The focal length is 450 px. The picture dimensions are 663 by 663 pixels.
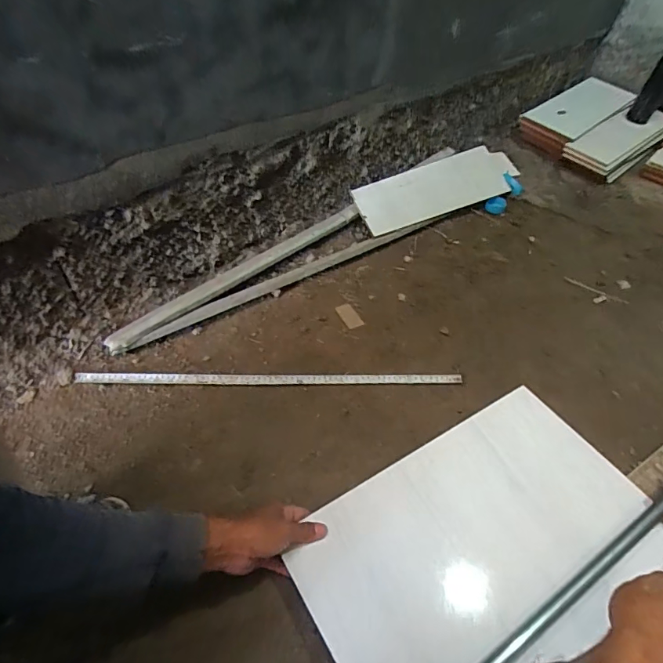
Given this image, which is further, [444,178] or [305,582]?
[444,178]

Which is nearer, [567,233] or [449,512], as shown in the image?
[449,512]

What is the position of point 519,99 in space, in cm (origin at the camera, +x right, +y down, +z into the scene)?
(63.1, -77.6, 150.0)

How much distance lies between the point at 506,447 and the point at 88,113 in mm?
781

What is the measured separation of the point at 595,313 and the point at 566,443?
0.45 meters

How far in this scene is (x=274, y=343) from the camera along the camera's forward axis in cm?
88.7

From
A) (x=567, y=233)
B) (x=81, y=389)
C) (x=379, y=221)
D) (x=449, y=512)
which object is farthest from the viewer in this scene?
(x=567, y=233)

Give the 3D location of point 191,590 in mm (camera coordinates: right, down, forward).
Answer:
(-184, 341, 590)

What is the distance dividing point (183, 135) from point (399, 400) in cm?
56.9

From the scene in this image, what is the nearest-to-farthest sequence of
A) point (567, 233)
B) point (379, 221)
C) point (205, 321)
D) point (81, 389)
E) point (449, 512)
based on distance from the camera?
point (449, 512)
point (81, 389)
point (205, 321)
point (379, 221)
point (567, 233)

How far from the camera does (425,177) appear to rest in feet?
3.94

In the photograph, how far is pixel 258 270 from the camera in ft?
3.19

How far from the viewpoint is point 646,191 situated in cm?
140.8

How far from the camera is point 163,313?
85.6 centimetres

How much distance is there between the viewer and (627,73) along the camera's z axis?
1.74 metres

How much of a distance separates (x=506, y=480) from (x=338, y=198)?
2.495 feet

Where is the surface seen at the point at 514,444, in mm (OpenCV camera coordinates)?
(295, 183, 723)

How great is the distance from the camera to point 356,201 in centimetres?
111.8

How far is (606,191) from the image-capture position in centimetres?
139.9

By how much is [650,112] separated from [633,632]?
1.81 meters

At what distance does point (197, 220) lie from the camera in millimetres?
866

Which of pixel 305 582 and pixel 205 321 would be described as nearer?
pixel 305 582

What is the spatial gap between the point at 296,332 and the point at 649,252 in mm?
1011
